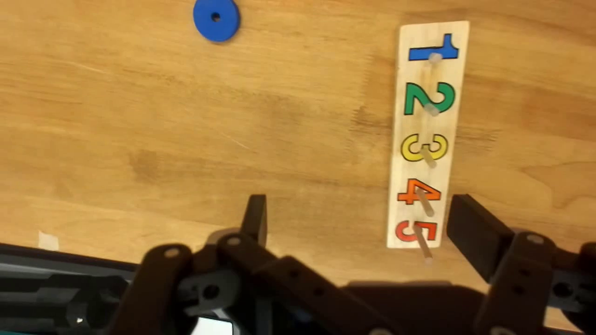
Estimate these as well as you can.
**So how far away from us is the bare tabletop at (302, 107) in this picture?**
approx. 0.314 metres

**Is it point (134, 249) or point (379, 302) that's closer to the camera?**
point (379, 302)

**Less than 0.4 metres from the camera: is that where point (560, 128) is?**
yes

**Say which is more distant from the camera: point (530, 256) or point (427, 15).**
point (427, 15)

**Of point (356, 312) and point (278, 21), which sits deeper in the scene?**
point (278, 21)

